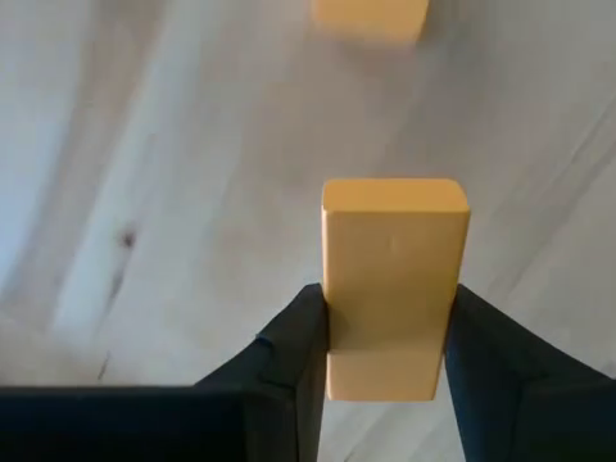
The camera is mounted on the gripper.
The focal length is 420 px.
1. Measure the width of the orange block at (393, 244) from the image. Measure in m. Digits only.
0.029
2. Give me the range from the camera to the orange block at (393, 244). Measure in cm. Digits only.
8.4
